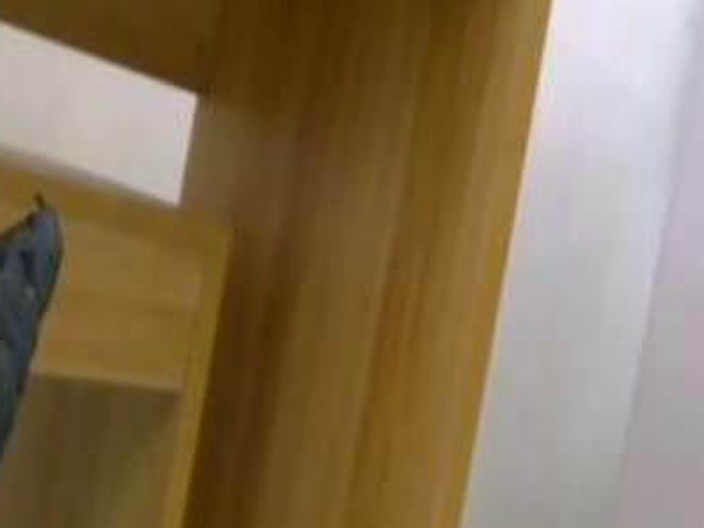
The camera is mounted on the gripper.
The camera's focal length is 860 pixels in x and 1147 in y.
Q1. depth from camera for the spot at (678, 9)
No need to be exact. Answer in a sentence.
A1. In this image, the depth of the spot at (678, 9) is roughly 179 centimetres.

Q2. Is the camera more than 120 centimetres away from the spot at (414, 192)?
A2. No.

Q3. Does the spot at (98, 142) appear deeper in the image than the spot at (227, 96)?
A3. Yes.

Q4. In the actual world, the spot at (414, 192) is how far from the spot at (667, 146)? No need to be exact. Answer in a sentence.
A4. The segment joining the spot at (414, 192) and the spot at (667, 146) has a length of 141 centimetres.

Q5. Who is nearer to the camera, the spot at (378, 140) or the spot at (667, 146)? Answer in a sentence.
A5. In the depth comparison of the spot at (378, 140) and the spot at (667, 146), the closer one is the spot at (378, 140).

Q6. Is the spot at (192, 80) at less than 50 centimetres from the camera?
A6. No.

